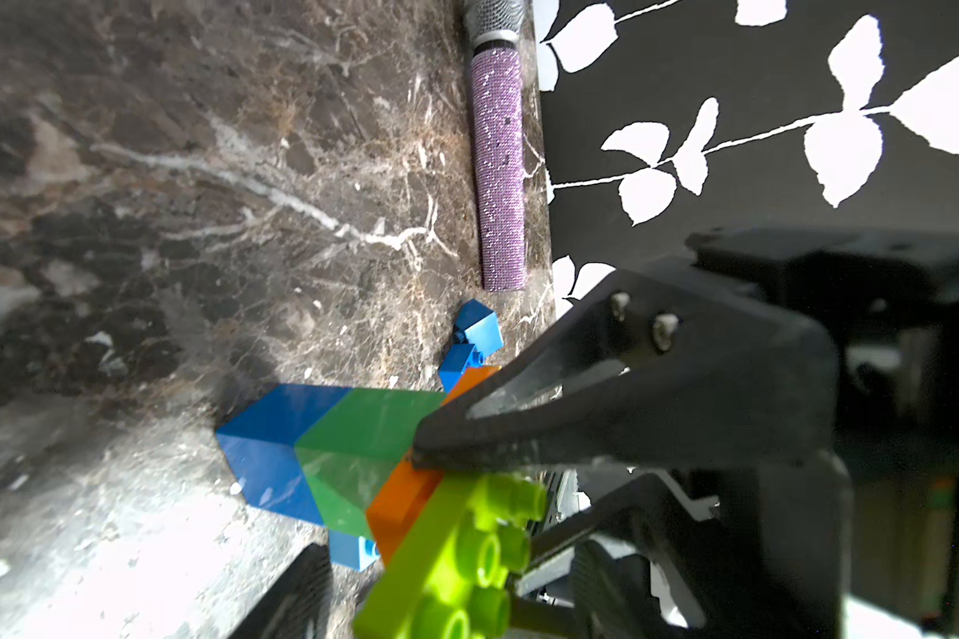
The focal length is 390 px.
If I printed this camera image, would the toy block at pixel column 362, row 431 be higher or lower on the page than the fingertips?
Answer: higher
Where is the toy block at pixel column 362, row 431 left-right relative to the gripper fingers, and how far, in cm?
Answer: left: 2.5 centimetres
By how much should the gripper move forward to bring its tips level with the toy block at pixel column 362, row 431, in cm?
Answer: about 3.1 centimetres
